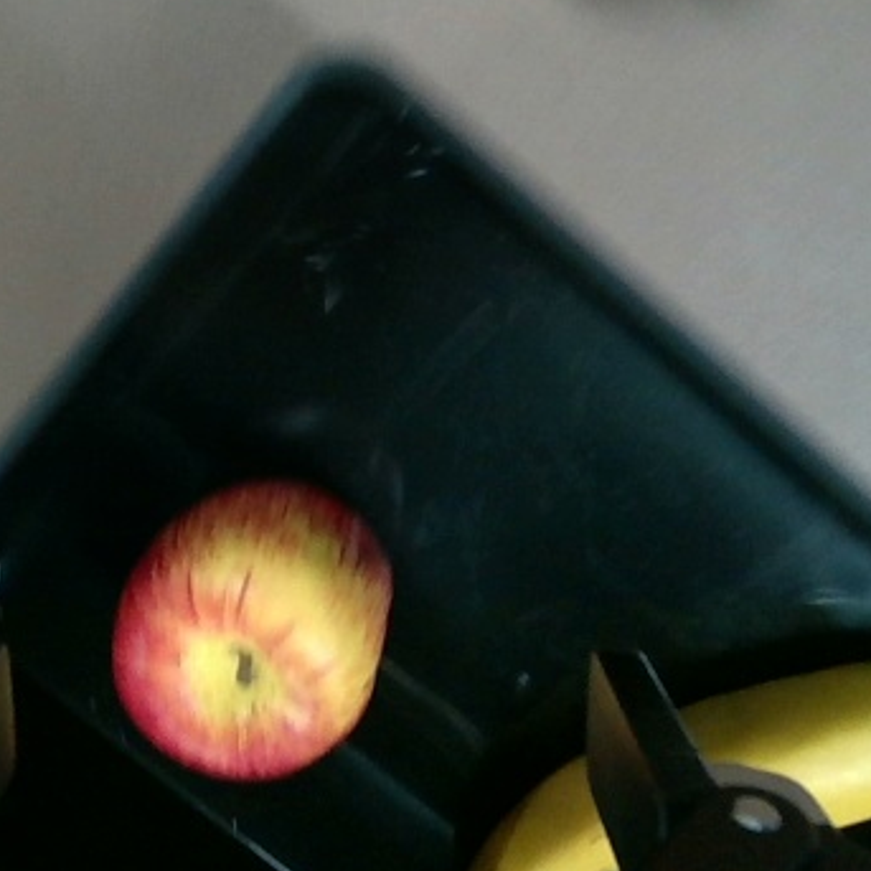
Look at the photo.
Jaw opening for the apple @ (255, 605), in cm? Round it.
7 cm

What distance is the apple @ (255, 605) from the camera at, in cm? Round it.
24 cm

